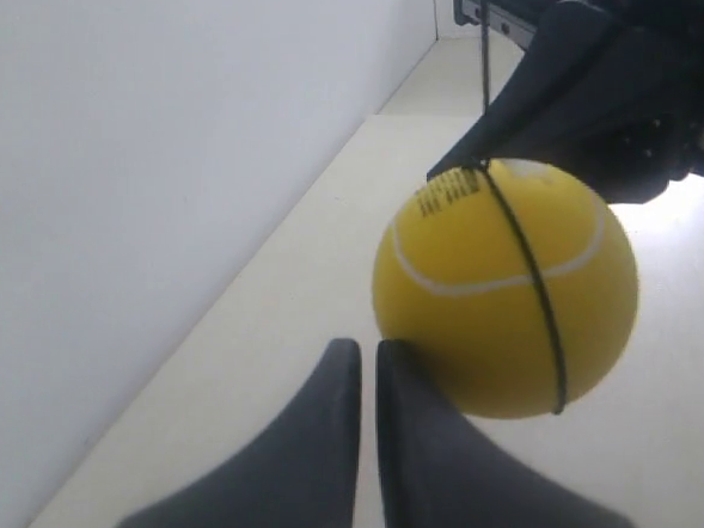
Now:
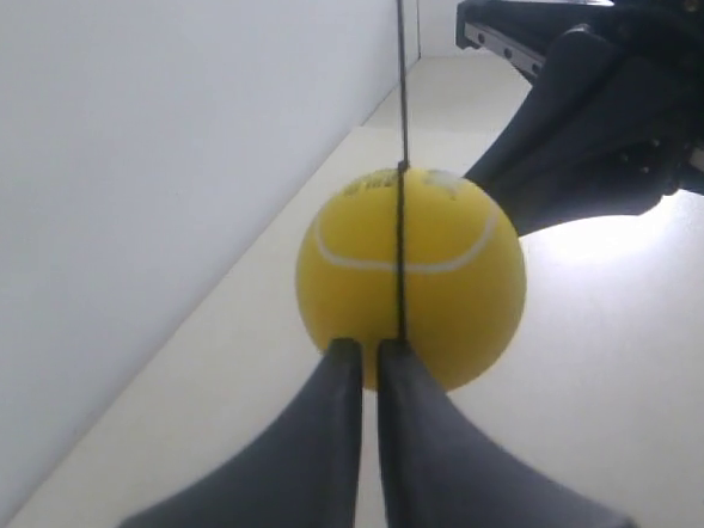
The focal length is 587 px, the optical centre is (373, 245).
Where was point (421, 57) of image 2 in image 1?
[439, 39]
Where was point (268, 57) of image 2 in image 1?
[273, 50]
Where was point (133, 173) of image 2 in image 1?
[133, 178]
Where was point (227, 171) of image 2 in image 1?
[235, 170]
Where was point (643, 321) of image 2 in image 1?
[675, 314]
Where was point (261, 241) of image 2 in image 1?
[274, 240]
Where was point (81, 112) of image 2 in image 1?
[73, 119]
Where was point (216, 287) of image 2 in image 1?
[229, 288]
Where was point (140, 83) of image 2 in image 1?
[135, 84]
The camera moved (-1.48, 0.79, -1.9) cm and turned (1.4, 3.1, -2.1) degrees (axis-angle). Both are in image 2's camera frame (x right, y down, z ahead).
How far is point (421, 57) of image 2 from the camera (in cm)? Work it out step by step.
Same point in image 1: (439, 39)
Lens distortion: small
With the camera's turn undone = (439, 39) rotated by (-1.4, -3.1, 2.1) degrees = (414, 58)
Disparity in x = 414 - 421 = -7 px, too small to triangulate
Depth ≈ 109.0 cm
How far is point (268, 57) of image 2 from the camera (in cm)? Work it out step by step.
Same point in image 1: (273, 50)
Lens distortion: small
With the camera's turn undone = (273, 50) rotated by (-1.4, -3.1, 2.1) degrees = (248, 60)
Disparity in x = 248 - 268 = -20 px
Pixels from centre = 248 - 373 = -125 px
Depth = (focal length × move right - pixels from centre × move ahead) / disparity = (587 × (-1.48) - (-125) × (-1.9)) / (-20) = (-868.76 - 237.5) / (-20) = -1106.26 / (-20) = 55.3 cm
